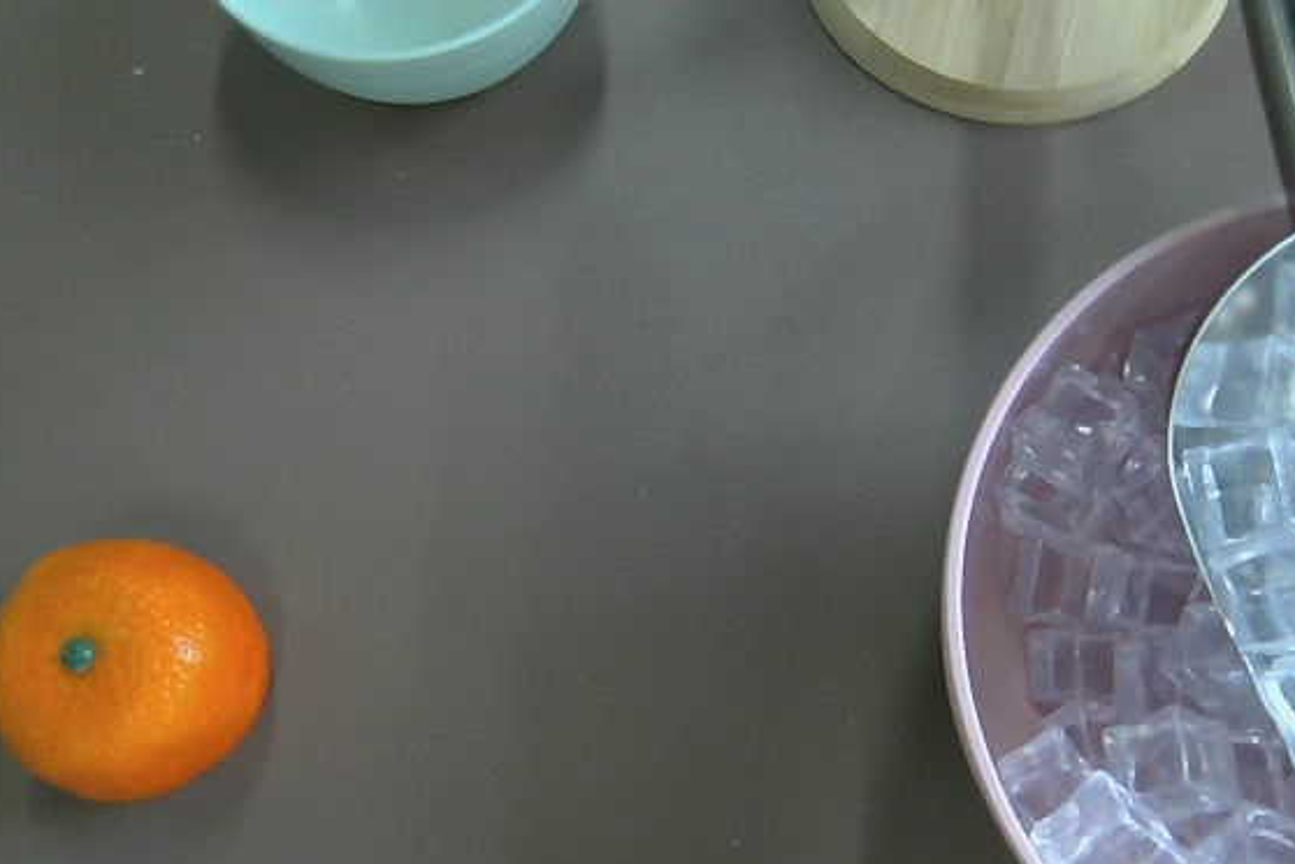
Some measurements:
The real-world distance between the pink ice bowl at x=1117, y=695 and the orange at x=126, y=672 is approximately 26.1 cm.
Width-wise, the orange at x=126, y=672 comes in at 7.2 cm.
